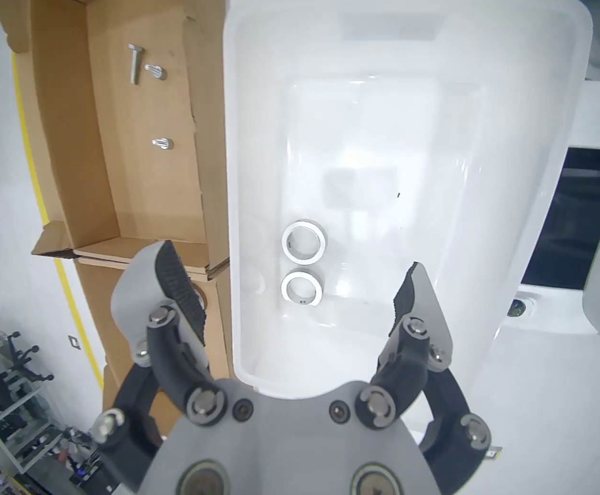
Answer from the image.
Measured from the camera, the small pin near x=163, y=143 is 0.255 metres away.
The depth of the white bin near x=519, y=188 is 0.200 metres.
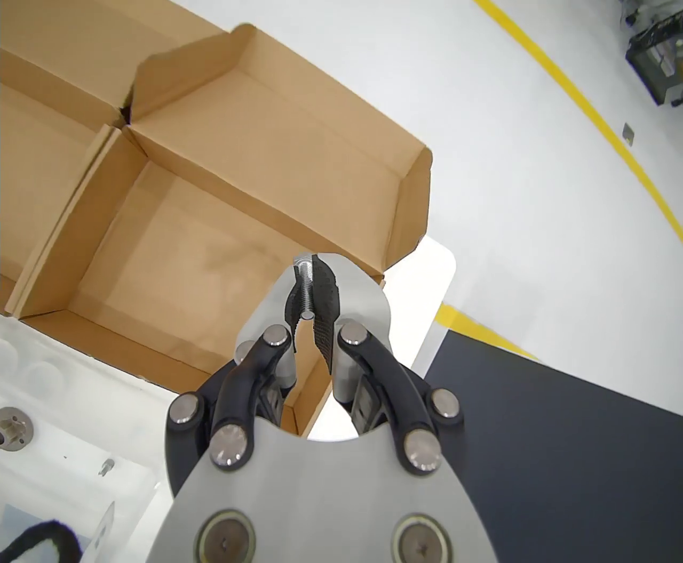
Measured from the camera, the spot at pixel x=165, y=364 is 0.293 metres away.
The depth of the spot at pixel x=140, y=220 is 0.304 metres.
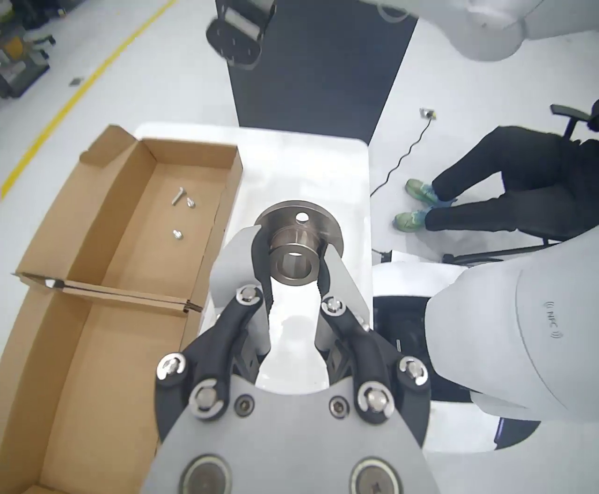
Measured from the camera, the metal flanged bushing near x=299, y=234 is 0.119 metres away.
The depth of the spot at pixel x=484, y=307 is 0.284 metres.
